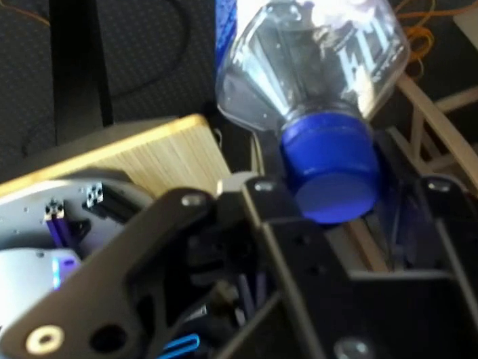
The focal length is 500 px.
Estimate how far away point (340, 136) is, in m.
0.150
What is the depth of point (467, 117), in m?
1.807
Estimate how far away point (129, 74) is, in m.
1.558
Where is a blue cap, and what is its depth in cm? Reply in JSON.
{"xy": [330, 169], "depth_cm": 14.3}
